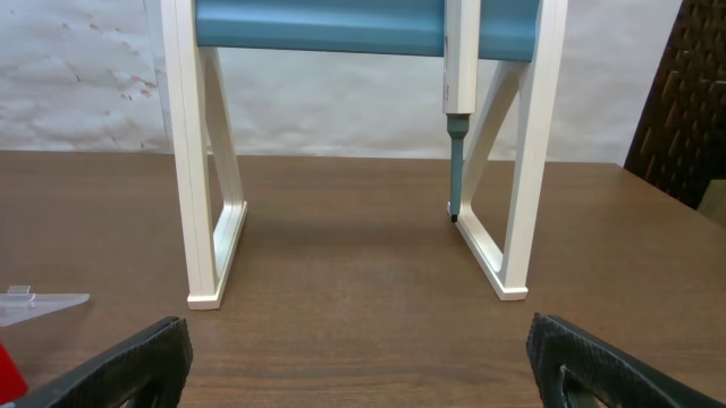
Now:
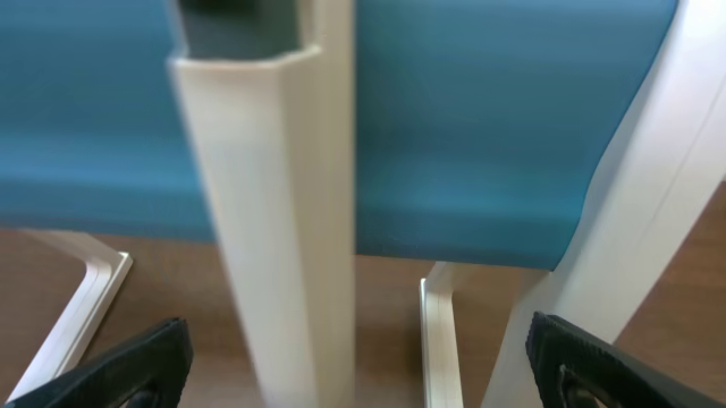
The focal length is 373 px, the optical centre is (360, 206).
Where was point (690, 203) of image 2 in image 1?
[577, 22]
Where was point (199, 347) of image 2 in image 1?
[314, 243]
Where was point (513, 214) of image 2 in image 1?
[525, 35]
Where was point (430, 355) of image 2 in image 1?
[472, 229]
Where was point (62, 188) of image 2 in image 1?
[367, 30]
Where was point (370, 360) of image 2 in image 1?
[433, 241]
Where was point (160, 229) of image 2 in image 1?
[400, 48]
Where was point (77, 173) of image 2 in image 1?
[375, 23]
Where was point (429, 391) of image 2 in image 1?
[478, 243]
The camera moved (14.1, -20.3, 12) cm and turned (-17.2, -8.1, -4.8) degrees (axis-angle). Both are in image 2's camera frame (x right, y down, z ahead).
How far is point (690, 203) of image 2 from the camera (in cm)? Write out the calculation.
Match in image 1: (577, 22)
Lens distortion: small
With the camera's turn undone = (577, 22) rotated by (17.2, 8.1, 4.8) degrees = (749, -154)
Parallax in y = -154 − 203 = -357 px
Pixels from centre = -154 − 206 = -360 px
Depth = (focal length × move down − pixels from centre × move ahead) ÷ parallax = (373 × (-20.3) − (-360) × 12) ÷ (-357) = (-7571.9 − (-4320)) ÷ (-357) = -3251.9 ÷ (-357) = 9.1 cm
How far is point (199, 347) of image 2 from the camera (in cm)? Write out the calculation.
Match in image 1: (314, 243)
Lens distortion: small
With the camera's turn undone = (314, 243) rotated by (17.2, 8.1, 4.8) degrees = (369, 128)
Parallax in y = 128 − 347 = -219 px
Pixels from centre = 128 − 206 = -78 px
Depth = (focal length × move down − pixels from centre × move ahead) ÷ parallax = (373 × (-20.3) − (-78) × 12) ÷ (-219) = (-7571.9 − (-936)) ÷ (-219) = -6635.9 ÷ (-219) = 30.3 cm
